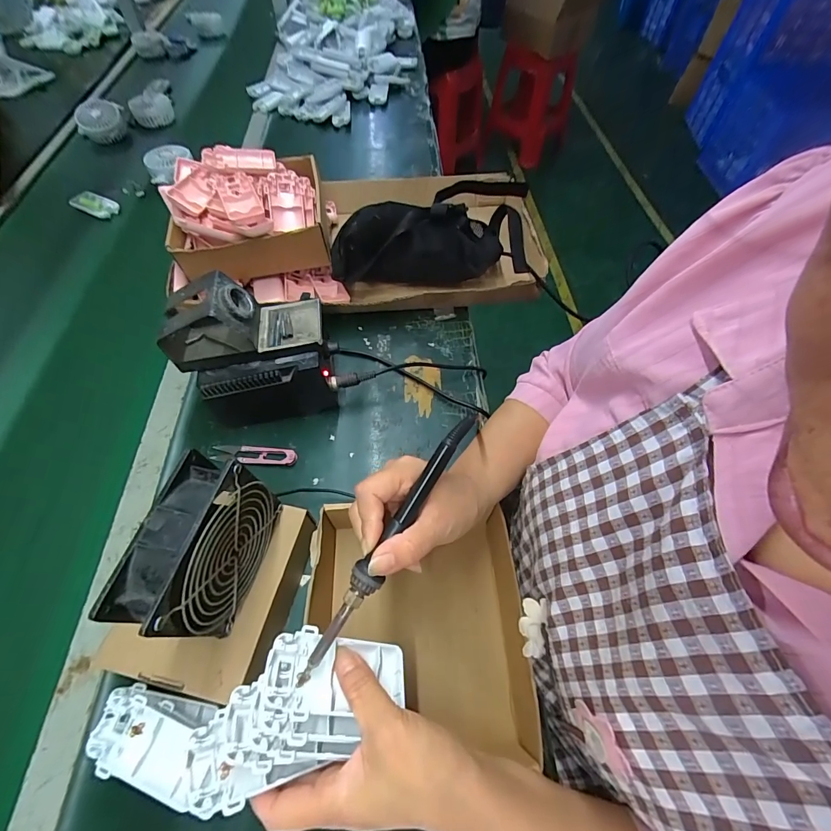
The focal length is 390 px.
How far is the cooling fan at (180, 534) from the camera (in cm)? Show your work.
Edge pixels: (246, 468), (149, 638)
Real size: about 15.5 cm
Apparent size = sqrt((246 - 149)^2 + (638 - 468)^2) = 196 px
Distance = focal length * real size / apparent size = 390 * 15.5 / 196 = 30.8 cm
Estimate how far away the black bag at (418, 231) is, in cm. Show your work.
Edge pixels: (330, 250), (523, 242)
Real size: about 31.0 cm
Apparent size = sqrt((523 - 330)^2 + (250 - 242)^2) = 193 px
Distance = focal length * real size / apparent size = 390 * 31.0 / 193 = 62.6 cm
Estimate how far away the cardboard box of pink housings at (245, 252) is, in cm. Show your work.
Edge pixels: (165, 245), (325, 215)
Real size: about 24.1 cm
Apparent size = sqrt((325 - 165)^2 + (245 - 215)^2) = 163 px
Distance = focal length * real size / apparent size = 390 * 24.1 / 163 = 57.7 cm
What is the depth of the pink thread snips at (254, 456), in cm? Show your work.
Edge pixels: (212, 450), (296, 453)
Real size: about 10.2 cm
Apparent size = sqrt((296 - 212)^2 + (453 - 450)^2) = 84 px
Distance = focal length * real size / apparent size = 390 * 10.2 / 84 = 47.4 cm
